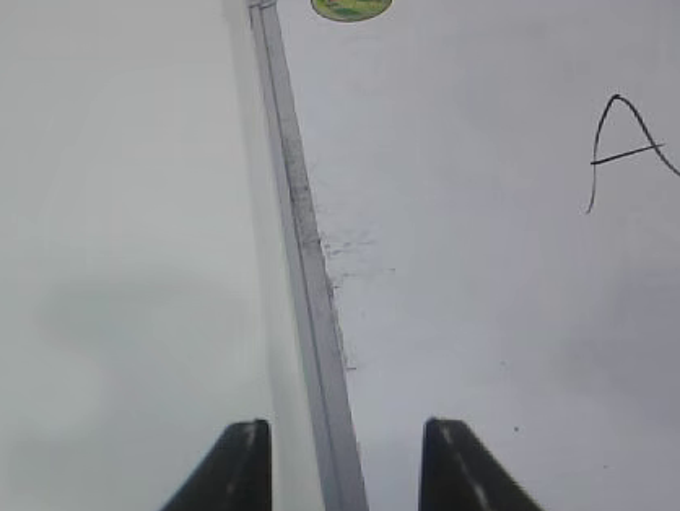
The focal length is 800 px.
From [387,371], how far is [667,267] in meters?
0.141

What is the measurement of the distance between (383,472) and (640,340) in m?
0.127

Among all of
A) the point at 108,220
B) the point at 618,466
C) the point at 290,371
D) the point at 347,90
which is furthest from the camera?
the point at 347,90

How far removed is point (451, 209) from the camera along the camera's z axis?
1.326 ft

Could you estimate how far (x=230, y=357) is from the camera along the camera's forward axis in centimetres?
35.7

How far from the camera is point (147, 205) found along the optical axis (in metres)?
0.419

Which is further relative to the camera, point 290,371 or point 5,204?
point 5,204

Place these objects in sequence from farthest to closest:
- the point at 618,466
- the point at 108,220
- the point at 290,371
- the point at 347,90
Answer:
1. the point at 347,90
2. the point at 108,220
3. the point at 290,371
4. the point at 618,466

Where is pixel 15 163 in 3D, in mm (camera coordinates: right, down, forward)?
(-180, -51, 445)

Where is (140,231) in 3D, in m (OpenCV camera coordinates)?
(-0.102, -0.012, 0.408)

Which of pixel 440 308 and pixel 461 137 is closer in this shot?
pixel 440 308

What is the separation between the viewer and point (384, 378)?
34.4cm

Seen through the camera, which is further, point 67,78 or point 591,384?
point 67,78

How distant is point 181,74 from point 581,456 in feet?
1.044

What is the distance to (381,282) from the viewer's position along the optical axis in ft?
1.238

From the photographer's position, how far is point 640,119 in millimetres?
437

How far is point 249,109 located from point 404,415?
0.704 ft

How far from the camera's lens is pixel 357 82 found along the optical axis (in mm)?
470

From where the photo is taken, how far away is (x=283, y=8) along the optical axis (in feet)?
1.702

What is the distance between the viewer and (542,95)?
45.4cm

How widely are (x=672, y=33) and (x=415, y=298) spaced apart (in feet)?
0.813

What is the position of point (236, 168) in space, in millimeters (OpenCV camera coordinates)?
(-56, -47, 433)
